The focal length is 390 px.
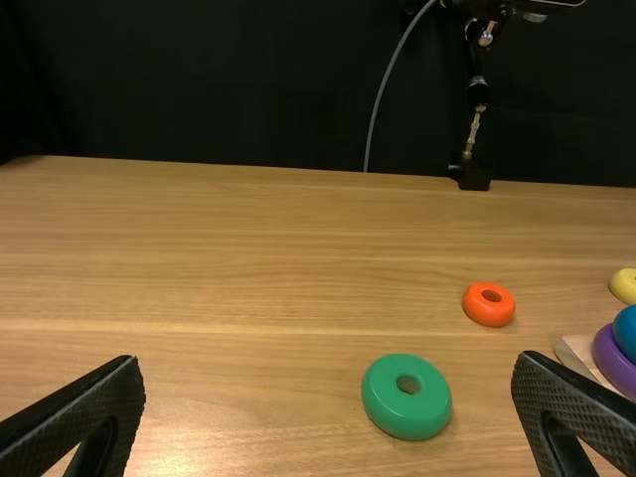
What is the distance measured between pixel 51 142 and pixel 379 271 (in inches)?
23.86

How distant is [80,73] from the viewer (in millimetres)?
619

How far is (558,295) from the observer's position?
375 millimetres

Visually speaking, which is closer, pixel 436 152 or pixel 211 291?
pixel 211 291

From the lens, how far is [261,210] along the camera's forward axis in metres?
0.48

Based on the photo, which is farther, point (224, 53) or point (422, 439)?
point (224, 53)

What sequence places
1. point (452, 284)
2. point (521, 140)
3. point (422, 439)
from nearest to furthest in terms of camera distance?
point (422, 439)
point (452, 284)
point (521, 140)

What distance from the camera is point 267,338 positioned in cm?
30.0

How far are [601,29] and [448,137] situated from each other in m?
0.28

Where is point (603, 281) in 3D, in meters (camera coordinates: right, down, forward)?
(0.295, 0.047, 0.402)

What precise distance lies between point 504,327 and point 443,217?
0.20m

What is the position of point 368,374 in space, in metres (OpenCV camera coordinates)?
(0.031, 0.091, 0.256)

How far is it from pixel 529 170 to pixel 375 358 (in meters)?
0.61

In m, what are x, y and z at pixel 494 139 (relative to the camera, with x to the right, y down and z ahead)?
(0.316, -0.178, 0.707)

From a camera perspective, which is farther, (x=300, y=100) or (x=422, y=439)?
(x=300, y=100)

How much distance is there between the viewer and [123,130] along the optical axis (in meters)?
0.67

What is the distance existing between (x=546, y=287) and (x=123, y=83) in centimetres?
67.1

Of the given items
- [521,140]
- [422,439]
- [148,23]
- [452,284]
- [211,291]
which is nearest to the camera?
[422,439]

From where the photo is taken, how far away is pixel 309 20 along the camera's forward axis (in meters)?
0.60

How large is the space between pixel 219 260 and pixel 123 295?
0.09 metres

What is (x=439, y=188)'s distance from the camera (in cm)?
58.6

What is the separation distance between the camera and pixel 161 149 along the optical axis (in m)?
0.69

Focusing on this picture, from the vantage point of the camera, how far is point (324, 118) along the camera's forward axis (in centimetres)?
67.6
